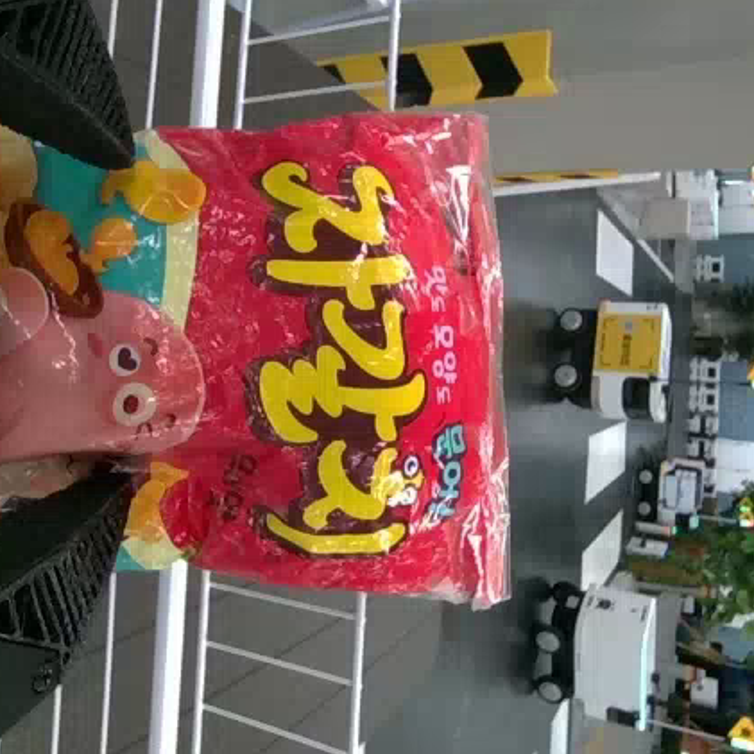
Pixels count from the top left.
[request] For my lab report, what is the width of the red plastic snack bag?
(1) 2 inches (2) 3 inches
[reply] (2)
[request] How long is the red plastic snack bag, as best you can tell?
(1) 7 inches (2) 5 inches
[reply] (2)
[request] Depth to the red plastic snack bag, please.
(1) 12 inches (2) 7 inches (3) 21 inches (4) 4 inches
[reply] (2)
